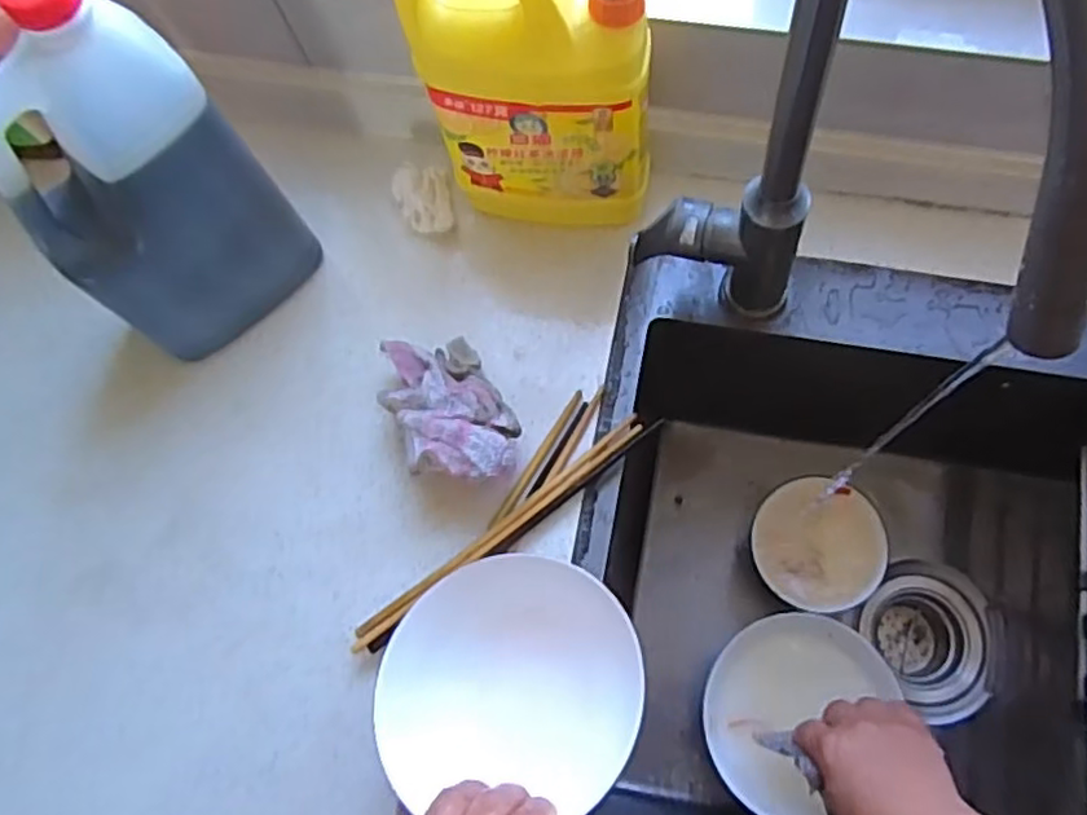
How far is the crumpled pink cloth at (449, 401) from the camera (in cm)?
54.6
